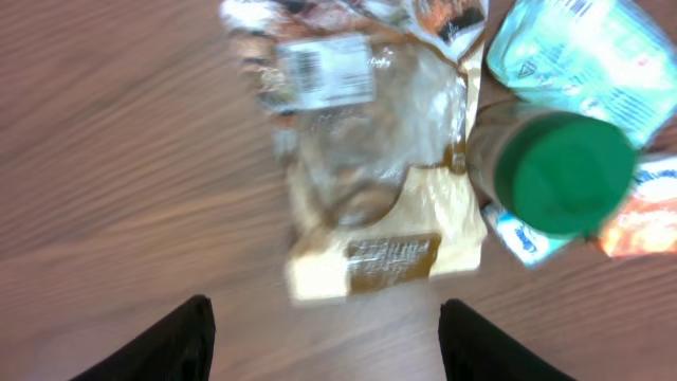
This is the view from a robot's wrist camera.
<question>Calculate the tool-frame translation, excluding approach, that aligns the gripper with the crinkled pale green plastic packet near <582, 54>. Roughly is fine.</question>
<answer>right: 14 centimetres, then up: 6 centimetres</answer>
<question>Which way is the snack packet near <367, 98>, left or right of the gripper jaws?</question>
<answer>right</answer>
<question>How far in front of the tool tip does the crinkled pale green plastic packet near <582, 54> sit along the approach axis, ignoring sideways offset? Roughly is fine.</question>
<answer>14 centimetres</answer>
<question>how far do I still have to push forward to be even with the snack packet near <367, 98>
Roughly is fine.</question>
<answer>13 centimetres</answer>
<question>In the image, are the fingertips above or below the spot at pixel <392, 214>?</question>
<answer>below</answer>
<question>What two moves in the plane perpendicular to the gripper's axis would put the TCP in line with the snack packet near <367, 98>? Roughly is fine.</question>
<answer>right: 2 centimetres, then up: 4 centimetres</answer>
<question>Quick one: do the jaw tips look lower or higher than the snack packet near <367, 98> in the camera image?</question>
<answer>lower</answer>
